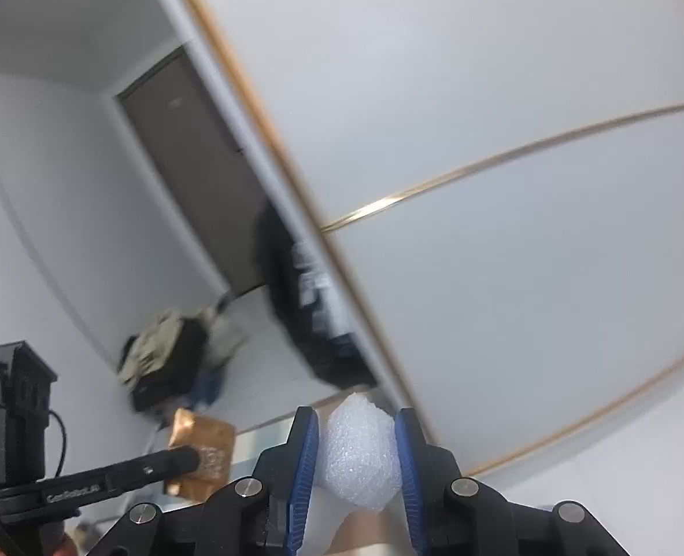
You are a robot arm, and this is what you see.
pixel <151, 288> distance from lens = 2.000m.
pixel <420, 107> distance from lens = 0.353m.
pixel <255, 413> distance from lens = 1.369m.
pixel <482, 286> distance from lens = 0.442m.
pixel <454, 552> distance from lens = 0.057m.
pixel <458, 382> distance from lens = 0.507m.
